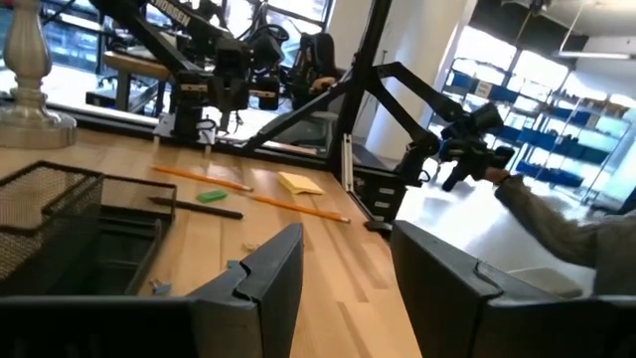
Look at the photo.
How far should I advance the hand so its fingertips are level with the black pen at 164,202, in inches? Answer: The black pen at 164,202: 12.6in.
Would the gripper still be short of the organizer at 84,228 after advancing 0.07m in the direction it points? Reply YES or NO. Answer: YES
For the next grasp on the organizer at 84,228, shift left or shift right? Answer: Left, I think.
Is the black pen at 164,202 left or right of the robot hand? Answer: Left, that's it.
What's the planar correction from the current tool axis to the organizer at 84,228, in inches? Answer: It's 8.8in left and 3.3in down.
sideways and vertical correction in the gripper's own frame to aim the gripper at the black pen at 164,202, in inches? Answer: You'd move 9.1in left and 5.0in down.
